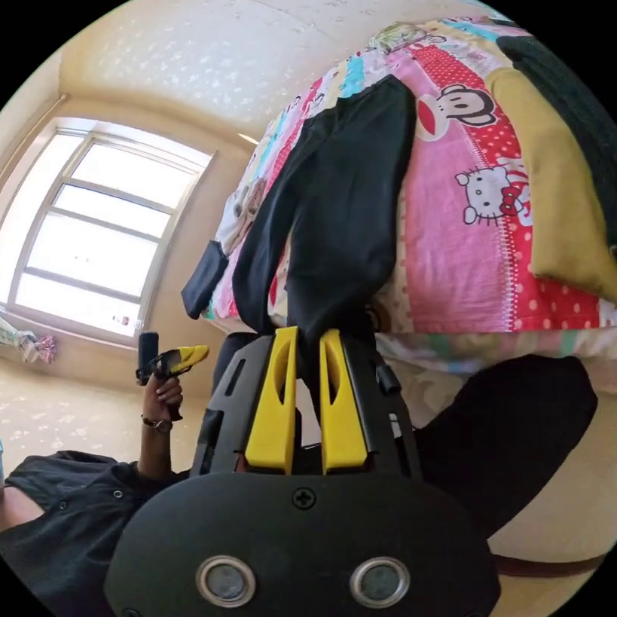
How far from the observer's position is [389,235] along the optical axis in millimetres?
248

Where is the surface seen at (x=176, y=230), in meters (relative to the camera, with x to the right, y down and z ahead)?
(-1.042, -0.648, 1.461)

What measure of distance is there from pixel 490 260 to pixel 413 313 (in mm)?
108

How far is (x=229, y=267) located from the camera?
32.40 inches

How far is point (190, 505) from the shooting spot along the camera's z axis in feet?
0.110

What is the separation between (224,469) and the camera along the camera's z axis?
0.049 meters

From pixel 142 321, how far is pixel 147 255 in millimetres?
572

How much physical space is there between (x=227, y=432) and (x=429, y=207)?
29.5 cm

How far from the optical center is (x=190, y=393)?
1522 millimetres

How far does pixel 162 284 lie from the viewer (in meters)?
1.410

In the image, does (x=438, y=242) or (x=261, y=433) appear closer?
(x=261, y=433)

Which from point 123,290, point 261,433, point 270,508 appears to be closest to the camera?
point 270,508

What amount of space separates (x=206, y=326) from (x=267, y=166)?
126.3 centimetres

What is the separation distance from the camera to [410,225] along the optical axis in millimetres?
241

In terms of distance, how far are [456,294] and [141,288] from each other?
1989 millimetres

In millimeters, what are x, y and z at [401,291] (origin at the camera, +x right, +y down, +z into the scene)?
(113, -22, 244)

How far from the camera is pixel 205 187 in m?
1.573

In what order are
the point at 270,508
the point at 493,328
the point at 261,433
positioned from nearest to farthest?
the point at 270,508
the point at 261,433
the point at 493,328

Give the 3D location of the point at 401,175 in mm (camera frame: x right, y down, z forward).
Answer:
(136, -200, 268)

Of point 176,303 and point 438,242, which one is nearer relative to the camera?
point 438,242

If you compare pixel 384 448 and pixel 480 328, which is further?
pixel 480 328

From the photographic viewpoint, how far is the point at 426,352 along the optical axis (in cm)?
26.2

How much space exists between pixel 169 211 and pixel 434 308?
2.108 m
